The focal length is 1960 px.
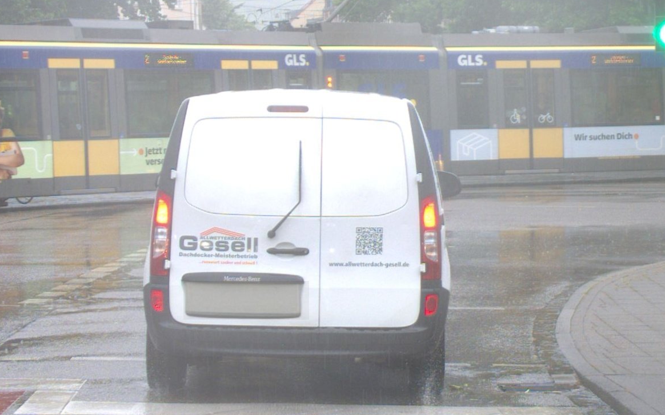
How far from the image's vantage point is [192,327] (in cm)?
1074

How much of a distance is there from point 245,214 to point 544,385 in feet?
8.62

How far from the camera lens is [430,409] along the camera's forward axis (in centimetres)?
1074

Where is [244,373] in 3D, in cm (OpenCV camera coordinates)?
(-48, 89, 1067)

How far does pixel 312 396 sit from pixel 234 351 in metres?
0.54

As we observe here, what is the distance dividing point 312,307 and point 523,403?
4.17 ft

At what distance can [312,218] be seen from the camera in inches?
422

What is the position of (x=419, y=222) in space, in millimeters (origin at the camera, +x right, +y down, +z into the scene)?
(474, 84, 10736)

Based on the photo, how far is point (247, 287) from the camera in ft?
35.1

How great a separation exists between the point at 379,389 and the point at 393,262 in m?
0.70

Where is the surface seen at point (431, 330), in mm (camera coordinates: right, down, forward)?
(541, 668, 10761)

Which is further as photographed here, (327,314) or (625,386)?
(625,386)

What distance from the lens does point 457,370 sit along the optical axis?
35.2 ft

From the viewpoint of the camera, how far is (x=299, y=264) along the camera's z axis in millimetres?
10744

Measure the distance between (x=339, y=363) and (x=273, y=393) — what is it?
0.41 meters

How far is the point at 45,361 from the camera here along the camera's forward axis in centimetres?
1280

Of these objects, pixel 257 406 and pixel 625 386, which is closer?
pixel 257 406

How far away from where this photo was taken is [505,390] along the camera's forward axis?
11.8m

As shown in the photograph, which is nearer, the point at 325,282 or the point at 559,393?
the point at 325,282

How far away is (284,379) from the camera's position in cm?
1072

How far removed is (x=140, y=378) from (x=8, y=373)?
5.66ft
